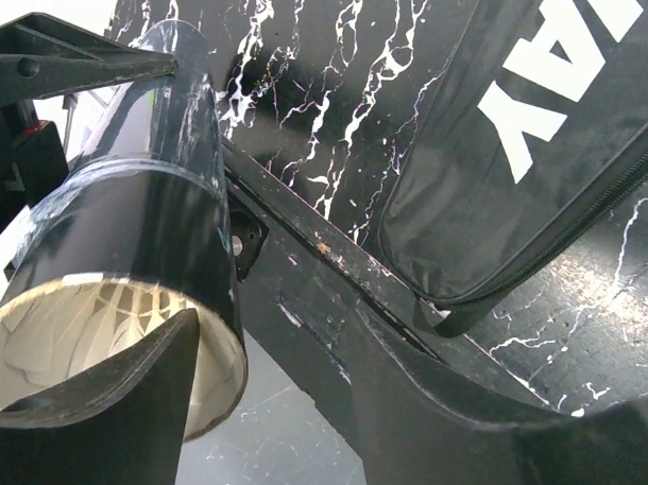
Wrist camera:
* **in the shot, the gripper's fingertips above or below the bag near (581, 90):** Below
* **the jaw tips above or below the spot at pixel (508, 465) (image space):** Above
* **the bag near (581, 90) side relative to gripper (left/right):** Right
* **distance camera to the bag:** 25.0 centimeters
